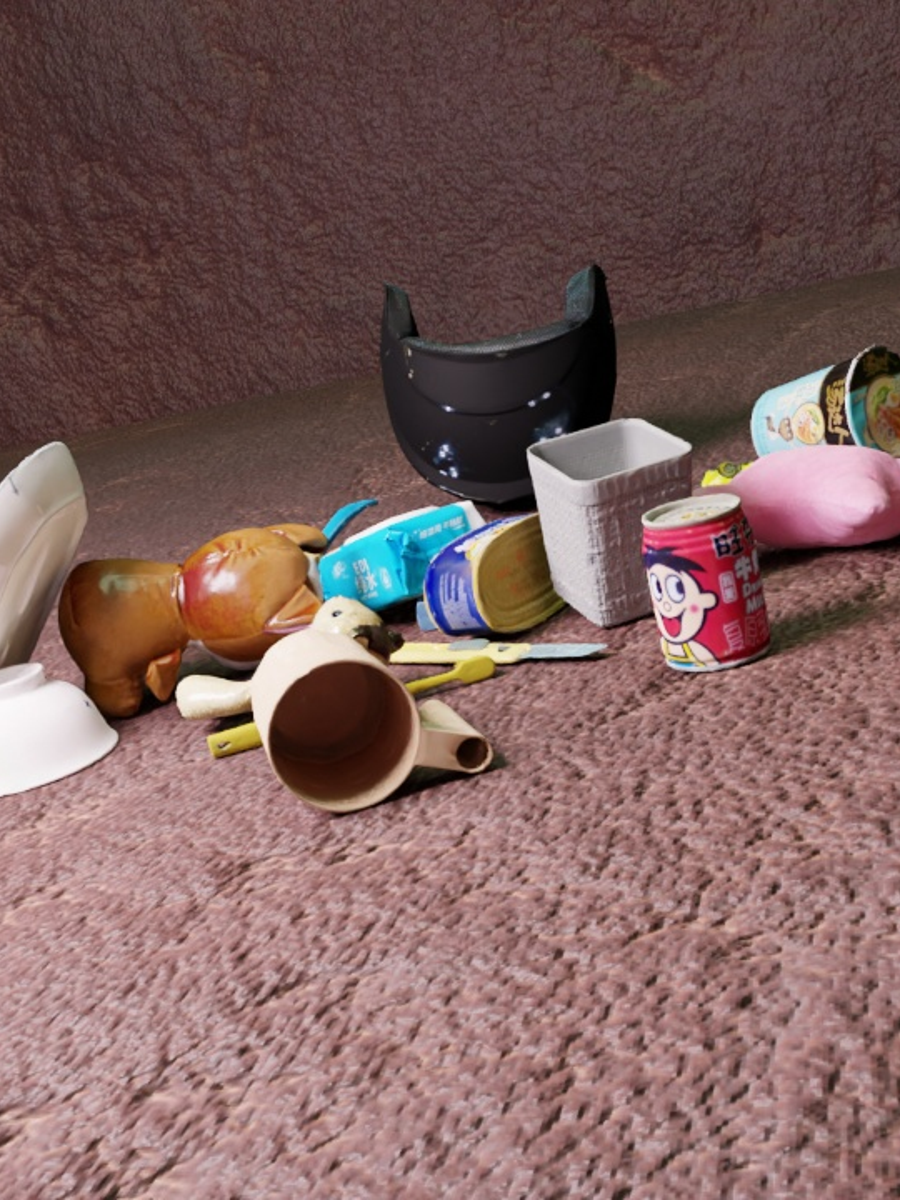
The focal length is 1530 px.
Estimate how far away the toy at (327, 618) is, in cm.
100.3
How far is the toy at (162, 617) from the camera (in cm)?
110.8
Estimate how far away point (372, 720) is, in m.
0.820
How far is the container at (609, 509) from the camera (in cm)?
105.3
